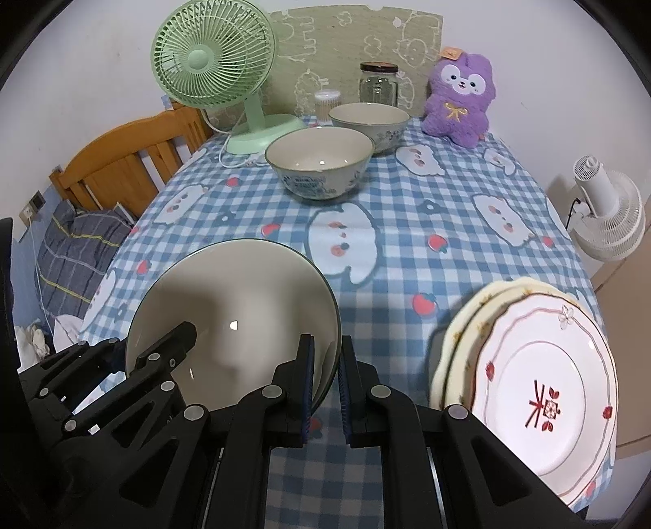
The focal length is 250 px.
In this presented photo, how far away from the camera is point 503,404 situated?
13.0 centimetres

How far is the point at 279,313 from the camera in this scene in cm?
16.5

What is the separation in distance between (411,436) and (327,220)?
254mm

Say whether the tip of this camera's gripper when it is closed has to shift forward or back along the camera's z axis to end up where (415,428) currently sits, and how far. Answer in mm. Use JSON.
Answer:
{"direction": "back", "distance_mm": 71}

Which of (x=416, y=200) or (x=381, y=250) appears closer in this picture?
(x=381, y=250)

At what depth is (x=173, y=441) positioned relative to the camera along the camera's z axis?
0.167 ft

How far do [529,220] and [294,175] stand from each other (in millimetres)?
332

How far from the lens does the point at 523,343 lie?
147 millimetres

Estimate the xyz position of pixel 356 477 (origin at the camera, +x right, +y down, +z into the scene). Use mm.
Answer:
(24, 143, 139)

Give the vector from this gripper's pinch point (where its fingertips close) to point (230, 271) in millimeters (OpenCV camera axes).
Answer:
(-65, -42, 35)

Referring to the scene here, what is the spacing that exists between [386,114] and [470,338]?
1.242 feet

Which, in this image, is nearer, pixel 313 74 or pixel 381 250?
pixel 381 250

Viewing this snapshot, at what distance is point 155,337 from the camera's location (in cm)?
13.2

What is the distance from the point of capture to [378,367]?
0.614 feet

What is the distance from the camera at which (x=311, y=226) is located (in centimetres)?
28.0

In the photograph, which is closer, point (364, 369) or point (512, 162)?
point (364, 369)

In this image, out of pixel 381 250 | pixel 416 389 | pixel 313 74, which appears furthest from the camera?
pixel 313 74

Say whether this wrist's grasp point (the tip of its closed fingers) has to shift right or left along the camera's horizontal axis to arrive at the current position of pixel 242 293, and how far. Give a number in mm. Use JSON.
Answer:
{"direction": "left", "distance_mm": 58}

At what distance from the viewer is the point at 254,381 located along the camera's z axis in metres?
0.150

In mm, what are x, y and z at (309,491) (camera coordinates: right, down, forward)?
(-10, 155, 134)

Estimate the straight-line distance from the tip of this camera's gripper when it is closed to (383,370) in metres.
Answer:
0.080

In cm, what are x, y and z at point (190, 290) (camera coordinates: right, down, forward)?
(-9.1, 0.7, 15.5)

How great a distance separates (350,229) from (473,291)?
0.147m

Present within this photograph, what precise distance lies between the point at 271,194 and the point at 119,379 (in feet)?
0.994

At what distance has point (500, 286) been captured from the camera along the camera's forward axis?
0.578ft

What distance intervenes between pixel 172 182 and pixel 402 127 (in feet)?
1.355

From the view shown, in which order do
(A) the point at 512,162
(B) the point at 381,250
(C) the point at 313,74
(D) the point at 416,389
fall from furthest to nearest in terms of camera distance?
1. (C) the point at 313,74
2. (A) the point at 512,162
3. (B) the point at 381,250
4. (D) the point at 416,389
